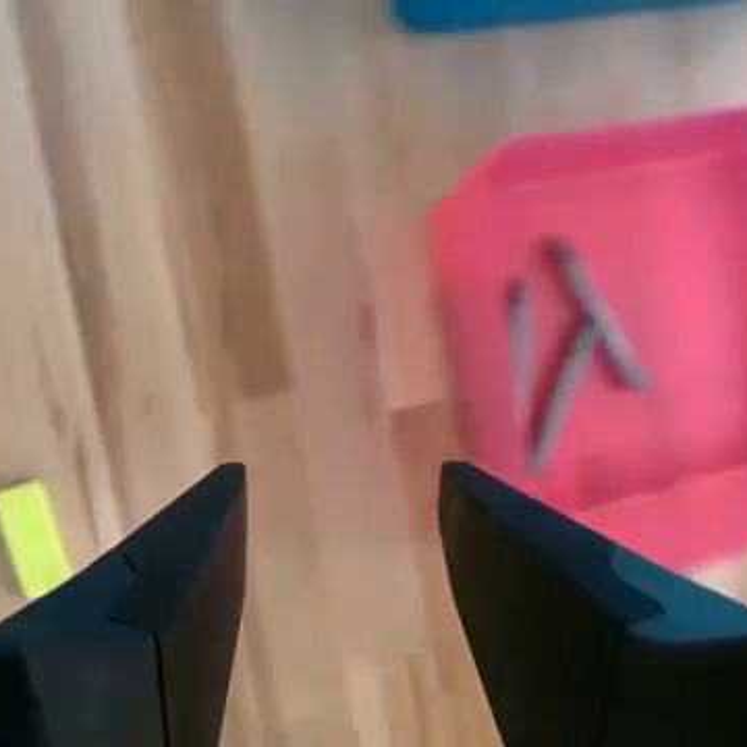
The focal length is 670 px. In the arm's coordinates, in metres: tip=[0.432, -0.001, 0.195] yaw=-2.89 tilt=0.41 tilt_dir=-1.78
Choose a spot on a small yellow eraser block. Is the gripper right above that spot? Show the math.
Small yellow eraser block: at (23, 511)
Spot straight below the gripper: (231, 420)
Offset right in the image ≈ -0.087 m
Offset up in the image ≈ -0.038 m
Image right, in the arm's axes = (cos(yaw), sin(yaw)) = (cos(-2.89), sin(-2.89)) = (-0.969, -0.249)
Image up, in the arm's axes = (-sin(yaw), cos(yaw)) = (0.249, -0.969)
Move = offset right * image right + offset up * image up = -0.087 * (-0.969, -0.249) + (-0.038) * (0.249, -0.969) = (0.075, 0.058) m
Goal = tip + move = (0.432, -0.001) + (0.075, 0.058) = (0.507, 0.057) m
Distance to move = sqrt(0.075^2 + 0.058^2) = 0.095 m
Lined up (within 0.02 m)? 0.095 >= 0.02, so no
